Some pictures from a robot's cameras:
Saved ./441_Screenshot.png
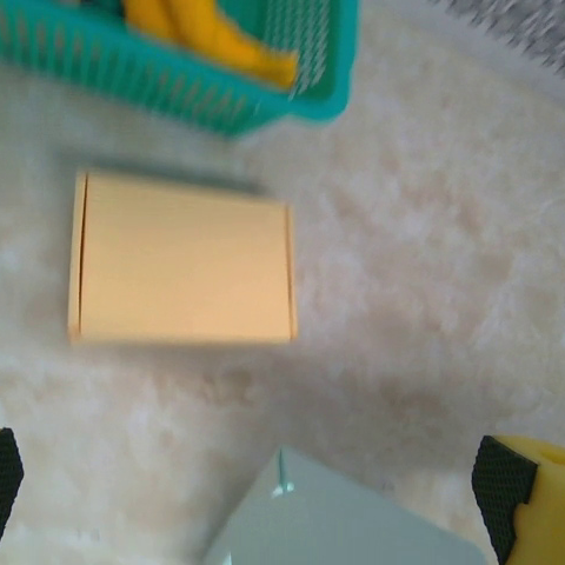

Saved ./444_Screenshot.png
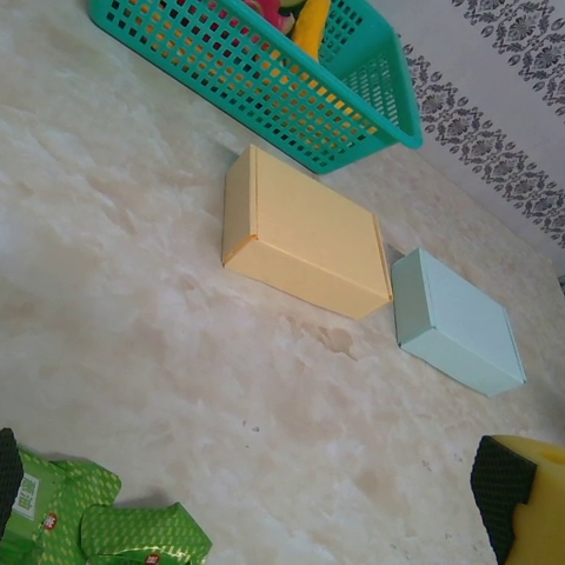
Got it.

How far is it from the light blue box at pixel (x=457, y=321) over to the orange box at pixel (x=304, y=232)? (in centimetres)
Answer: About 20 cm.
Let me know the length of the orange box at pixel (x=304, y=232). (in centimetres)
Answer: I'd put the orange box at pixel (x=304, y=232) at 16 cm.
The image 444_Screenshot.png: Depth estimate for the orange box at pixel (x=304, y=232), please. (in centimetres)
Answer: Approximately 37 cm.
